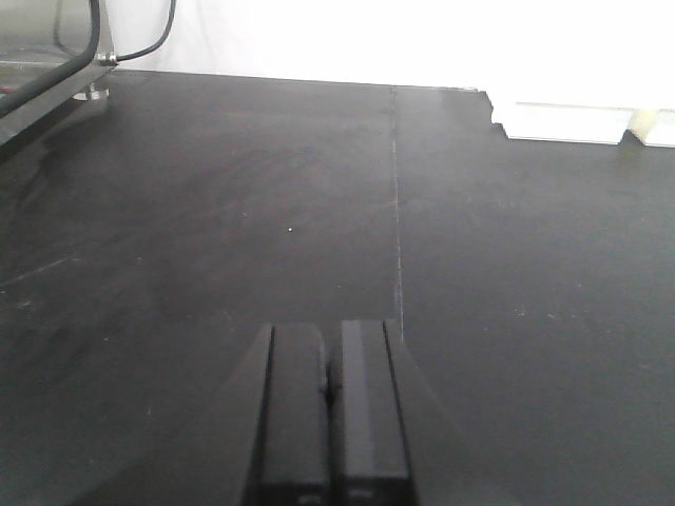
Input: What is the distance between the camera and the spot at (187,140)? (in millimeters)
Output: 608 mm
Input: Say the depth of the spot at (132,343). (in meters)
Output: 0.330 m
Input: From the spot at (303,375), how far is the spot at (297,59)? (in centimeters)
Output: 77.1 cm
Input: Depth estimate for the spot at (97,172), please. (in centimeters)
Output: 53.2 cm
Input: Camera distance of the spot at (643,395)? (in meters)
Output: 0.306 m
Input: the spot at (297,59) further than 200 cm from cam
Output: no
